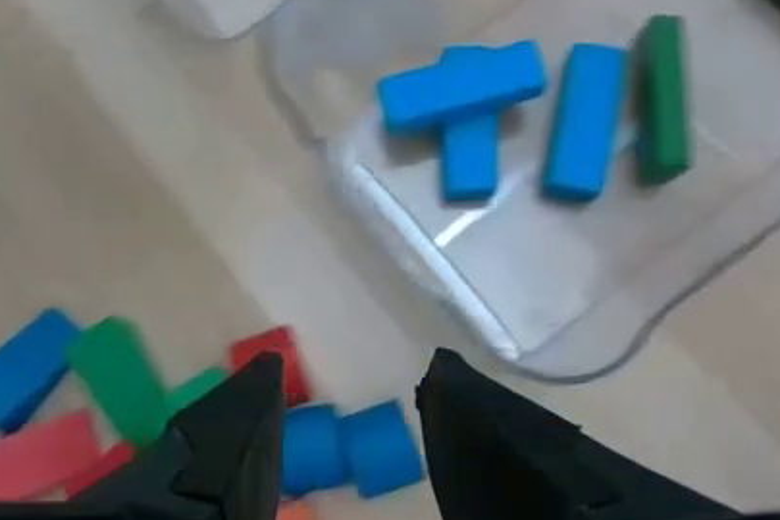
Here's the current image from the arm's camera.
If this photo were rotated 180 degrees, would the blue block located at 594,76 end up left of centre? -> yes
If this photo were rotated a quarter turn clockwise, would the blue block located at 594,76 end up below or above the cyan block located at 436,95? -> below
